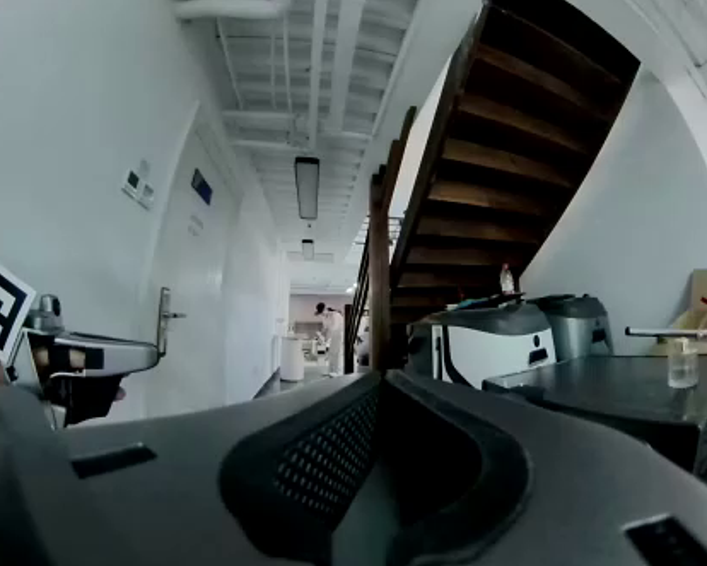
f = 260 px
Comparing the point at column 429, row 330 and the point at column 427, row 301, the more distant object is the point at column 427, row 301.
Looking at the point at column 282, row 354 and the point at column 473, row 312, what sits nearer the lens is the point at column 473, row 312.
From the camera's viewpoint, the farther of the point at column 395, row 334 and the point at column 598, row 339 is the point at column 395, row 334.
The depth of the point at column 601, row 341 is 113 centimetres.
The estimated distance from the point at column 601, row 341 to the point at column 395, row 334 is 161 centimetres.
